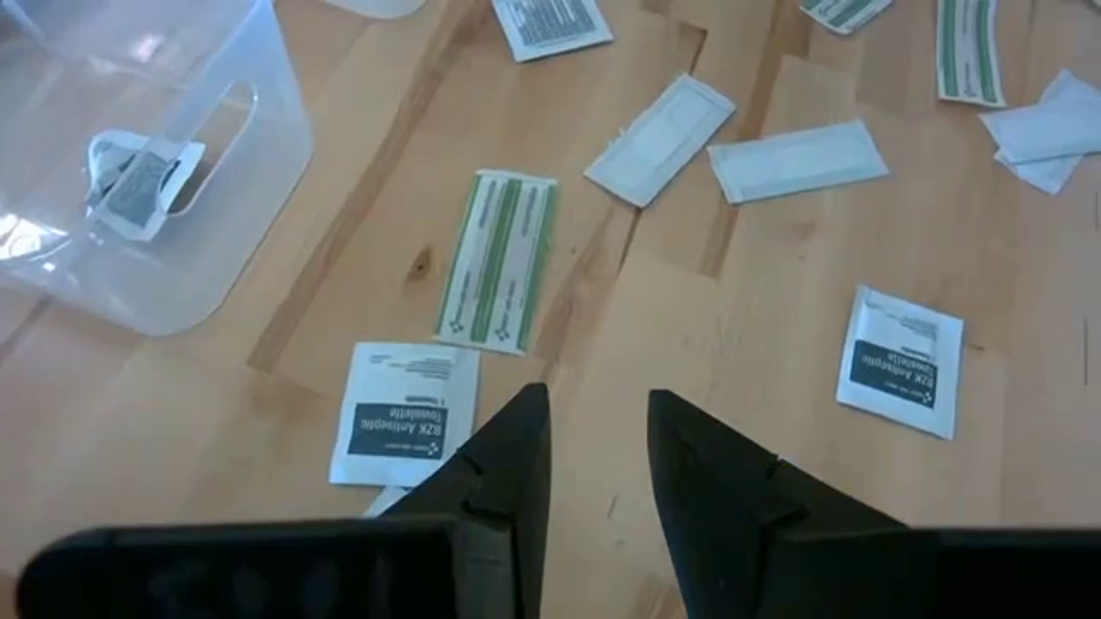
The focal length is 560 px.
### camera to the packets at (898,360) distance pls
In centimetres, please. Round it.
24

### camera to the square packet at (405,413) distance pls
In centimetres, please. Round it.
22

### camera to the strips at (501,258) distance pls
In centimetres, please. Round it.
25

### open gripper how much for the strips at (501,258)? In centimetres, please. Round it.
4

